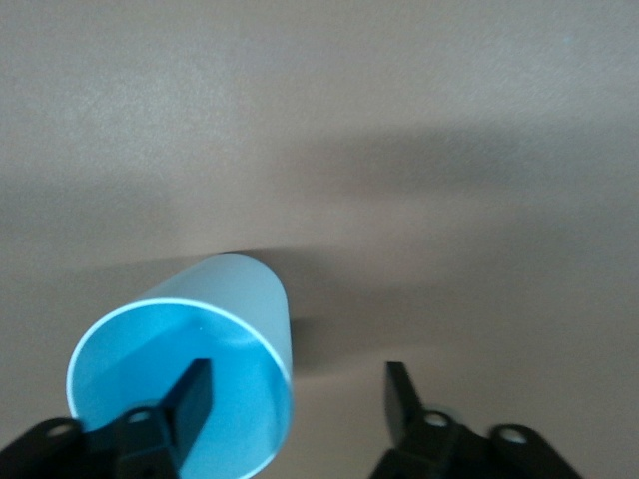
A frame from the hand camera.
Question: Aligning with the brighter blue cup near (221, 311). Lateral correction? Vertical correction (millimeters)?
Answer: Left 21mm, up 45mm

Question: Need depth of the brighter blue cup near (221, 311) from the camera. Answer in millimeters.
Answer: 120mm

